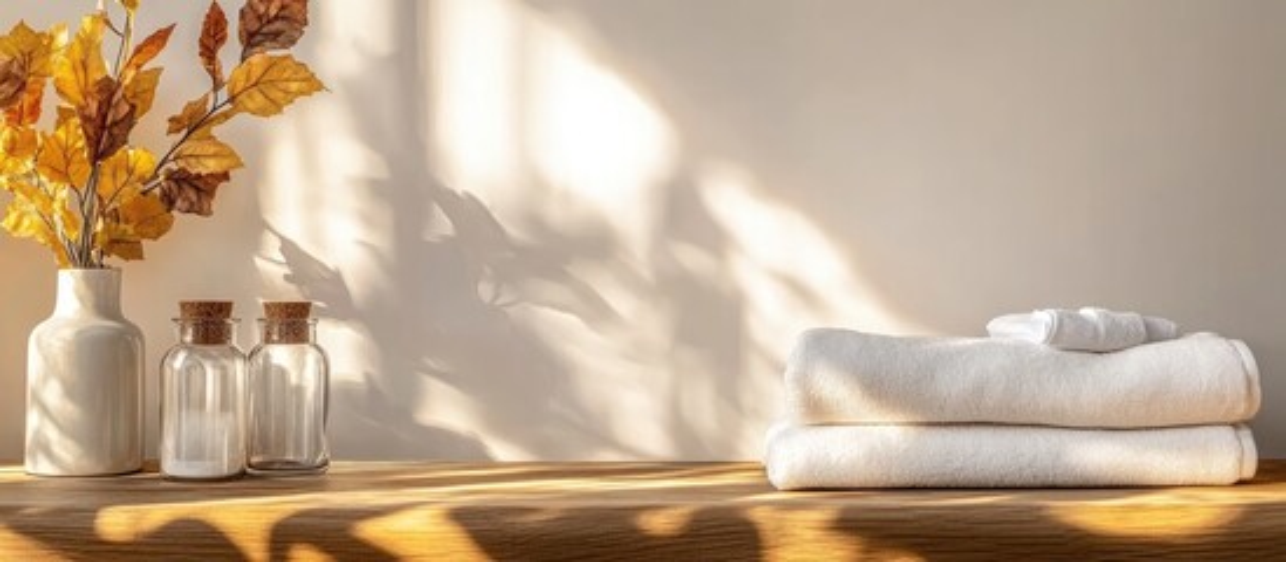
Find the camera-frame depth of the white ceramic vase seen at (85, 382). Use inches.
70.1
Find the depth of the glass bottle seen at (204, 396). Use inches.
69.0
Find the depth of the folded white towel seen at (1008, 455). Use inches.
64.7
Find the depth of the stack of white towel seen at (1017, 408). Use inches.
65.0
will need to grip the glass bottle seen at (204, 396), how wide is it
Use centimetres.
6.3
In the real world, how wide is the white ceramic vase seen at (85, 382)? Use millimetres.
89
